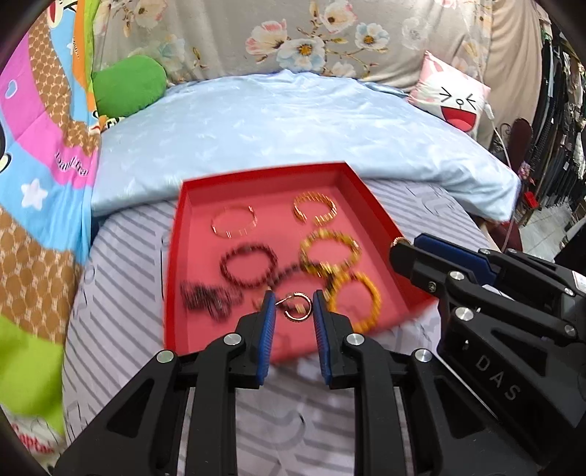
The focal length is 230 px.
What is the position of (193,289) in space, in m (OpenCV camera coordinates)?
(-0.102, 0.053, 0.211)

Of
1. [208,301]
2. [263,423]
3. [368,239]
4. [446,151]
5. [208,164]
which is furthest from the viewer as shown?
[446,151]

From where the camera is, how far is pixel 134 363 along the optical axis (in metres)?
0.161

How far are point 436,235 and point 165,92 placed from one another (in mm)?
1060

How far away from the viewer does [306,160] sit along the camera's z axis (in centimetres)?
35.1

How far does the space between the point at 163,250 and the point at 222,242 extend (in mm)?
83

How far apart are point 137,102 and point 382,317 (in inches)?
38.06

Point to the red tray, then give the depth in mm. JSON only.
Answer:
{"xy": [174, 264], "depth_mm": 204}

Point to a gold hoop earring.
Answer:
[296,309]

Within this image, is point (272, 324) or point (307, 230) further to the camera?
point (307, 230)

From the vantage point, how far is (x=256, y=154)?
1.165ft

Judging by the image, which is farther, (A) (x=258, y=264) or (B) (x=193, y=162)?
(B) (x=193, y=162)

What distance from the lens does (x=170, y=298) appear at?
174mm

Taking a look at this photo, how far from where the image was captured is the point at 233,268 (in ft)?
0.809

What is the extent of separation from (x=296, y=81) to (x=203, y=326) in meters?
0.933

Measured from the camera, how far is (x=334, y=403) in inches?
6.16

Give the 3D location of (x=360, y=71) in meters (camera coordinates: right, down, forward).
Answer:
(0.332, -0.826, 0.855)

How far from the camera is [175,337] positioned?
0.530 feet

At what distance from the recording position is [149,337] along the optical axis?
184mm
